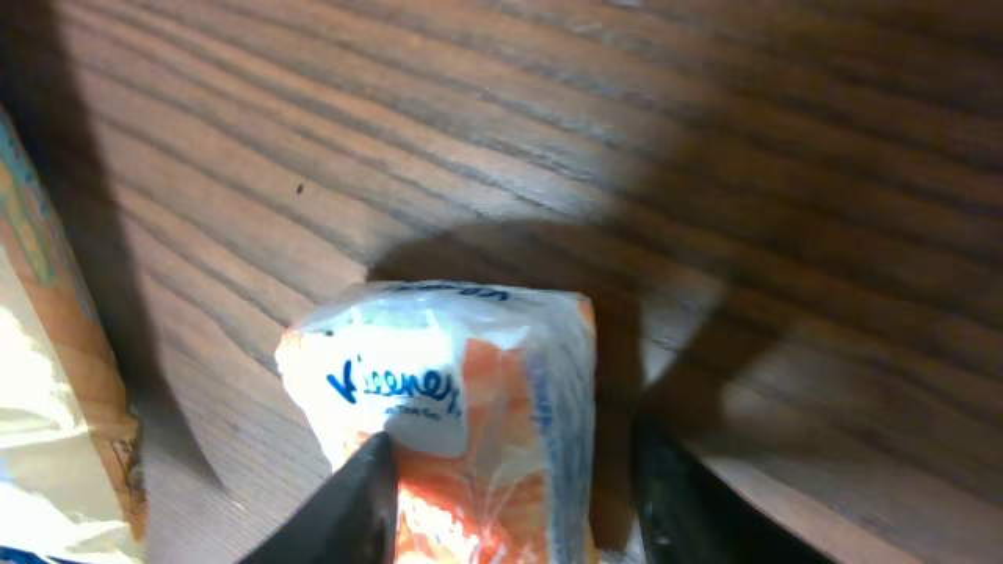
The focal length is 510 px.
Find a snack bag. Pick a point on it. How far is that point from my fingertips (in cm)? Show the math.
Where the fingertips would meet: pixel (495, 466), depth ≈ 9.5 cm
Snack bag: pixel (450, 362), depth ≈ 7.9 cm
Ahead = object depth - fingertip depth = 7.9 - 9.5 = -1.6 cm
Right of the fingertips ≈ -0.7 cm
Down from the fingertips ≈ -2.2 cm
Distance = √(ahead² + right² + down²) = √((-1.6)² + (-0.7)² + (-2.2)²) = 2.8 cm
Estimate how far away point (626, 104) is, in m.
0.078
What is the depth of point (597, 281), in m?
0.090
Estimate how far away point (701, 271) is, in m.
0.083
